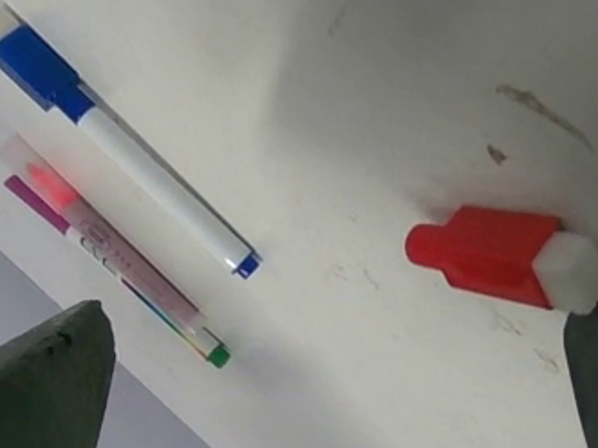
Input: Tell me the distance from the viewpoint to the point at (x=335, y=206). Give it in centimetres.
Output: ~18.9 cm.
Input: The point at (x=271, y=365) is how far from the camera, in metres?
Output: ~0.339 m.
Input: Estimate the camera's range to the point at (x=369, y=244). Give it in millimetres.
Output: ~190 mm.
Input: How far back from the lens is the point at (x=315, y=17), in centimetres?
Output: ~14.1 cm.
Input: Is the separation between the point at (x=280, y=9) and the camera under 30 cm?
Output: Yes.
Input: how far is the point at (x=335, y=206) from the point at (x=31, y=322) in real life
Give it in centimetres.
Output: ~65.0 cm.
